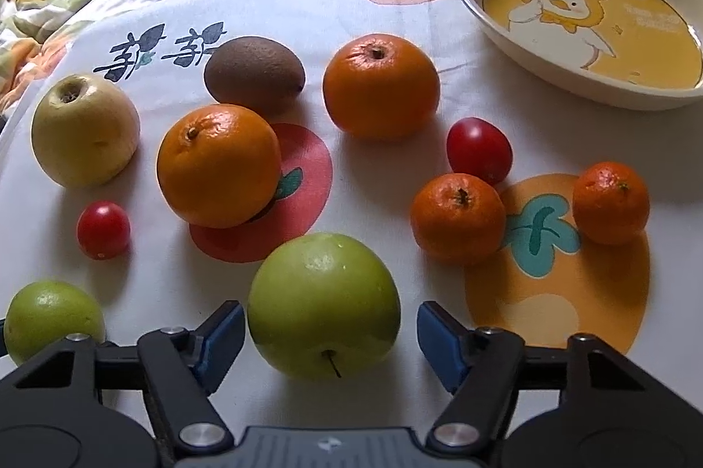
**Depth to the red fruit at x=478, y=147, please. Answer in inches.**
The red fruit at x=478, y=147 sits about 7.2in away.

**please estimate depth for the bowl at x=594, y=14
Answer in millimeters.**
I'd say 236mm.

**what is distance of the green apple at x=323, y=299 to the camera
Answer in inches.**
About 4.8in.

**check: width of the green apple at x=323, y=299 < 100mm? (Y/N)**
Y

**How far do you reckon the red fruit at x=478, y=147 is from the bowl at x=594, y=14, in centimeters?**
Estimated: 16.9cm.

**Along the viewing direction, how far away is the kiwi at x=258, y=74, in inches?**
9.1in, roughly.

